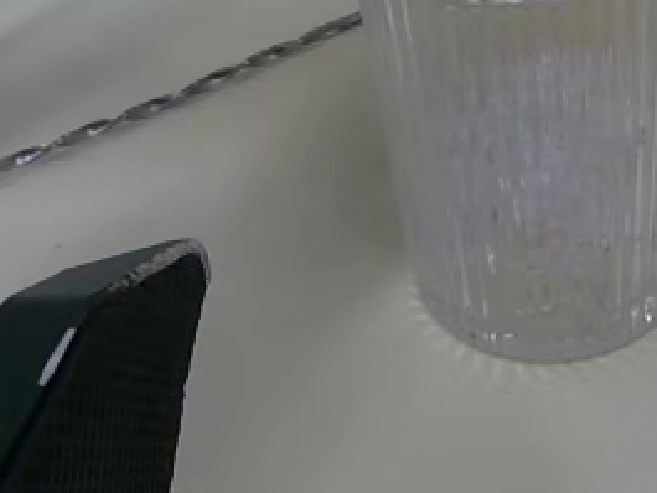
Find the depth of the spot at <303, 211>. 10.4 in
what is distance of the spot at <105, 283> to the camera 3.2 in
What is the depth value of the spot at <321, 474>? 8.1 in
